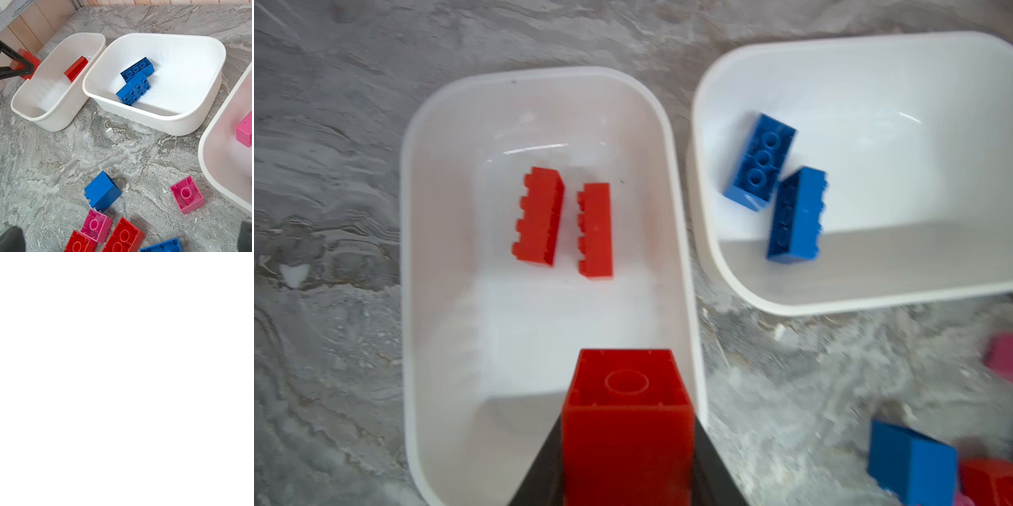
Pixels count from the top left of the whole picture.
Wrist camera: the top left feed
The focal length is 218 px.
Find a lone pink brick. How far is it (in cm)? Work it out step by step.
Pixel: (187, 194)
Endpoints: (176, 201), (198, 189)
Size in pixels = sqrt((198 - 176)^2 + (201 - 189)^2) = 25 px
Real size: about 3.2 cm
Depth = focal length * real size / size in pixels = 218 * 3.2 / 25 = 27.9 cm
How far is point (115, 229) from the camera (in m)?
0.28
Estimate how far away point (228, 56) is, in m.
0.40
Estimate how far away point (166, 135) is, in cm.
36.1
